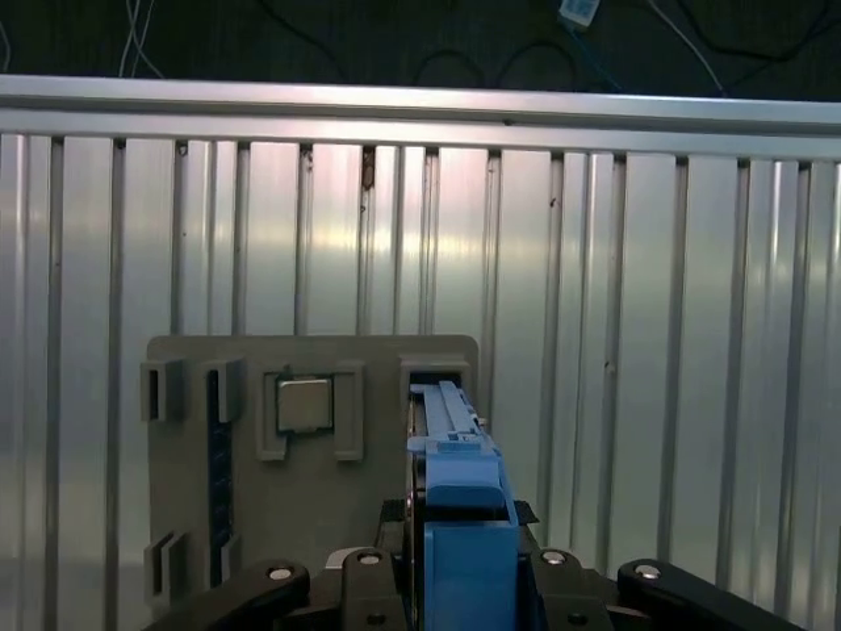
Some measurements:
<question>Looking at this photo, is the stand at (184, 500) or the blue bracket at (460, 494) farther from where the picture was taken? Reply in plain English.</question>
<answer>Between the stand at (184, 500) and the blue bracket at (460, 494), the more distant from the lens is the stand.</answer>
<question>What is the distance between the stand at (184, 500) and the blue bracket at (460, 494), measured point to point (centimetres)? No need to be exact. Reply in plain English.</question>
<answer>From the stand at (184, 500) to the blue bracket at (460, 494) it is 27 centimetres.</answer>
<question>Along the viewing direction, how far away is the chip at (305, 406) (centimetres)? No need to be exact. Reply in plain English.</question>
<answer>From where the picture was taken, the chip at (305, 406) is about 32 centimetres away.</answer>
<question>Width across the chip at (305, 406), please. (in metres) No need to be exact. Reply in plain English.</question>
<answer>The chip at (305, 406) is approximately 0.03 metres in width.</answer>
